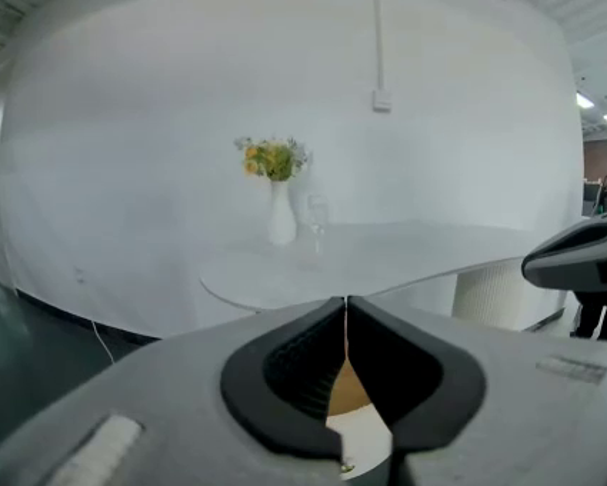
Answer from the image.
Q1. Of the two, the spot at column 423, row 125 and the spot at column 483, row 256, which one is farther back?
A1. spot at column 423, row 125

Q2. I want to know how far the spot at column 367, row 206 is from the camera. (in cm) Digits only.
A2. 94

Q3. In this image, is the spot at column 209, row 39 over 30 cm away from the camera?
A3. Yes.

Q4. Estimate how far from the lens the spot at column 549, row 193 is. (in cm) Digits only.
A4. 86

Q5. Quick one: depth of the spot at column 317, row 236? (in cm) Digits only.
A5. 79

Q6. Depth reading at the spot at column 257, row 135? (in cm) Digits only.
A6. 87

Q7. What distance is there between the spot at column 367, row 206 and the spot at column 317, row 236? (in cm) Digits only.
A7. 31

